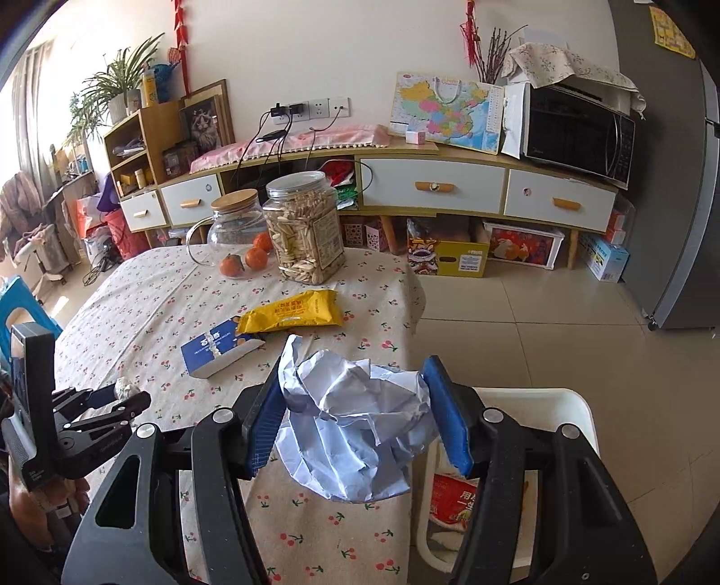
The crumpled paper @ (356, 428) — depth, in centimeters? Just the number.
8.7

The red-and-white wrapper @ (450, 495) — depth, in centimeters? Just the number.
32.0

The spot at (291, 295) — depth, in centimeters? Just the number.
39.1

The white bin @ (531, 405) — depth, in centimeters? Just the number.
29.5

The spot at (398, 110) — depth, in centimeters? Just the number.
87.5

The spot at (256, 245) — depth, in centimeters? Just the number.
42.8

